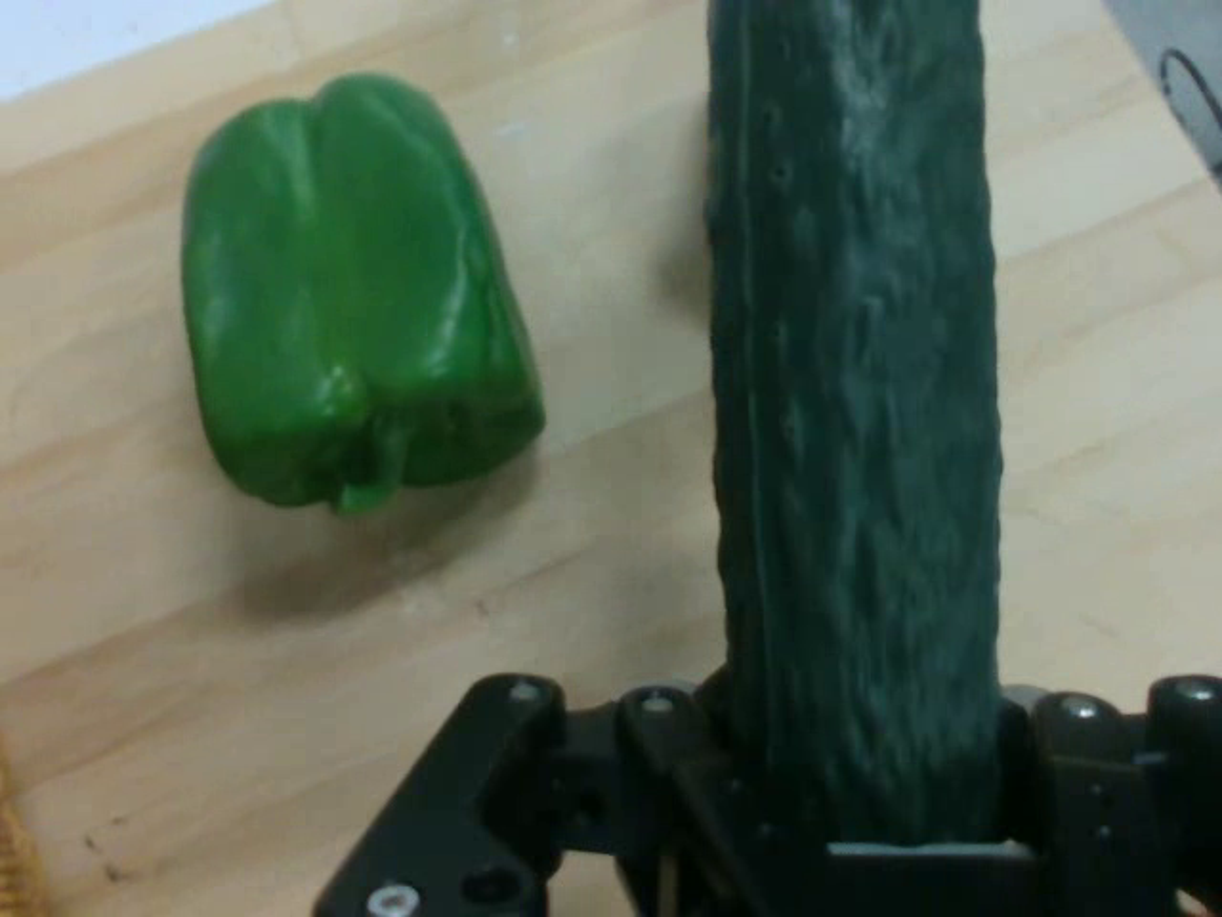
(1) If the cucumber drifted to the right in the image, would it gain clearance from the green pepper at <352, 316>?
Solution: Yes
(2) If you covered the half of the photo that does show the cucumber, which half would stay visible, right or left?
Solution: Left
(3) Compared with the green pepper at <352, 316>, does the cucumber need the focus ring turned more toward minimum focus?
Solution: Yes
